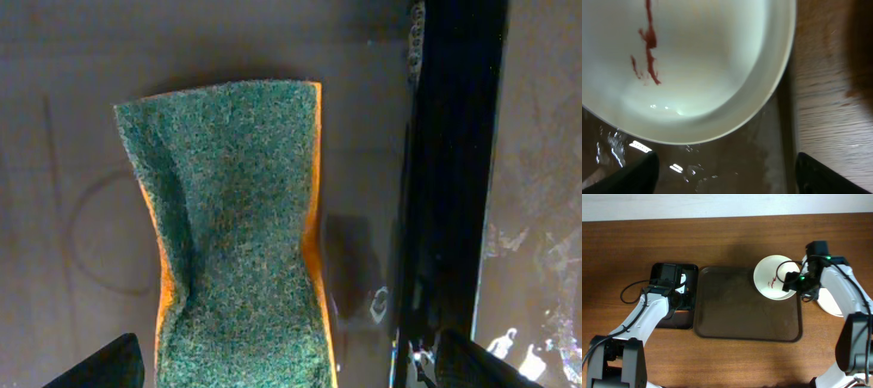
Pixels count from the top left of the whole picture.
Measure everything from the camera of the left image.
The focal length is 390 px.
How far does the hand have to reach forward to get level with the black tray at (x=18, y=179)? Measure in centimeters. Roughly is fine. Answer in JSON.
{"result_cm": 4}
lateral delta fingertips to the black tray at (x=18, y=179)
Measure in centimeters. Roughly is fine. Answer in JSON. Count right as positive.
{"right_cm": -9}
